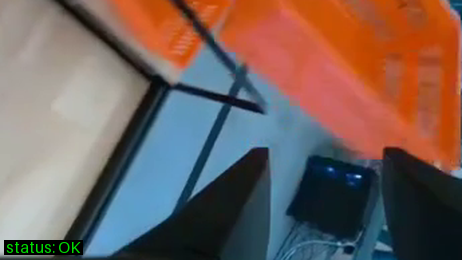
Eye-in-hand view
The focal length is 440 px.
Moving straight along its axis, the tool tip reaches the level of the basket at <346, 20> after 9.0 inches.
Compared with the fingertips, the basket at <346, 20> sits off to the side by 1.6 inches to the right.
